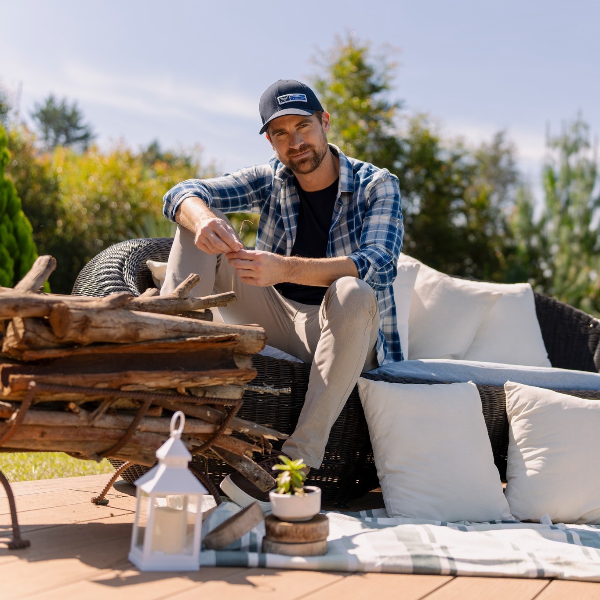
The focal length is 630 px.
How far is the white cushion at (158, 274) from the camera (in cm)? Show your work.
Endpoints: (160, 262), (160, 290)
Physical size ≈ 10.5 cm
Size in the image = 290 - 262 = 28 px
Depth = focal length · physical size / size in the image = 630 · 10.5 / 28 = 236.2 cm
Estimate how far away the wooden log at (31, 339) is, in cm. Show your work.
Endpoints: (2, 350), (68, 345)
Physical size ≈ 14.2 cm
Size in the image = √((68 - 2)² + (350 - 345)²) = 66 px
Depth = focal length · physical size / size in the image = 630 · 14.2 / 66 = 135.5 cm
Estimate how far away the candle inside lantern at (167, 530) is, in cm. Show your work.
Endpoints: (168, 506), (168, 553)
Physical size ≈ 10.0 cm
Size in the image = 553 - 506 = 47 px
Depth = focal length · physical size / size in the image = 630 · 10.0 / 47 = 134.0 cm
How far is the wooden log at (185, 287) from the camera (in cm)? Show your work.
Endpoints: (197, 274), (178, 297)
Physical size ≈ 7.9 cm
Size in the image = √((197 - 178)² + (297 - 274)²) = 30 px
Depth = focal length · physical size / size in the image = 630 · 7.9 / 30 = 165.9 cm
